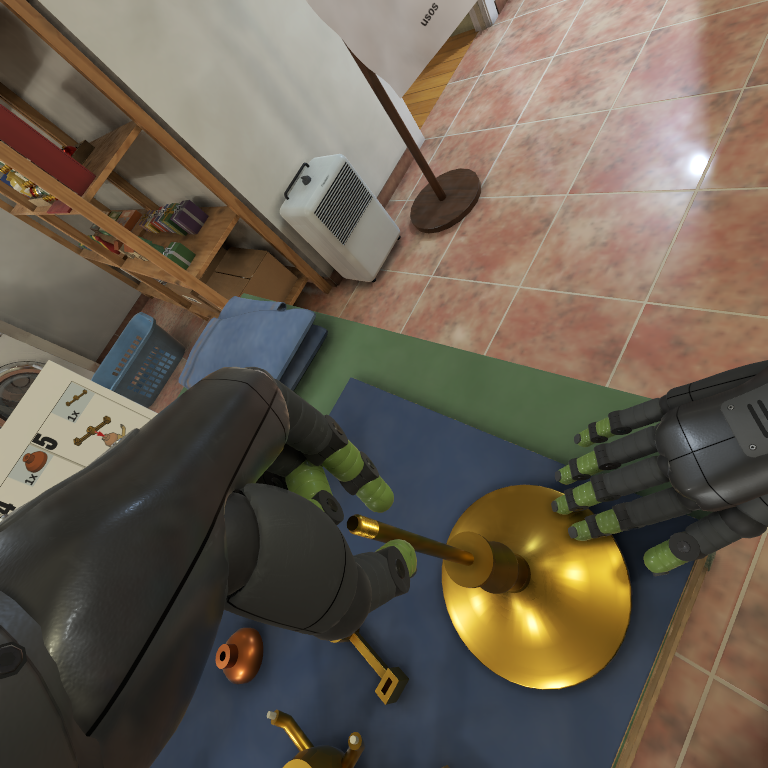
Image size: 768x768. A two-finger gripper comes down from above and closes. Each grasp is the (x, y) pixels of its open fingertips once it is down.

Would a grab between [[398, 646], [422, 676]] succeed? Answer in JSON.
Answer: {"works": false, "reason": "misses"}

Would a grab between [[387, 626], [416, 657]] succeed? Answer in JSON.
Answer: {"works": false, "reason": "misses"}

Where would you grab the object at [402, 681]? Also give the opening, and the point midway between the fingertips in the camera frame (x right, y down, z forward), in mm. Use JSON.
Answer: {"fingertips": [[381, 668], [410, 702]], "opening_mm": 37, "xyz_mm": [10, 259, 364]}

